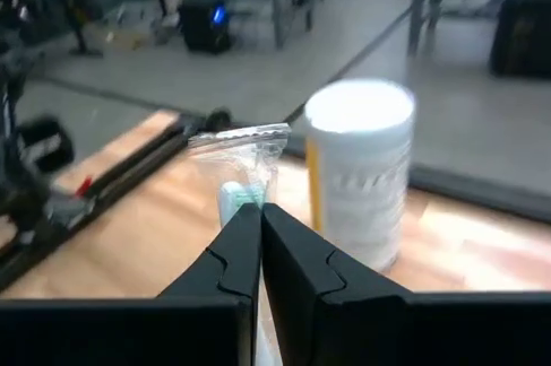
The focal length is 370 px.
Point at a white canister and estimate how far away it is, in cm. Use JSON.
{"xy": [360, 111], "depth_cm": 36.0}
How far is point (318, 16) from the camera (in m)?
3.99
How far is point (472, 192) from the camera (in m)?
0.51
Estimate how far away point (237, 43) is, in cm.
366.0
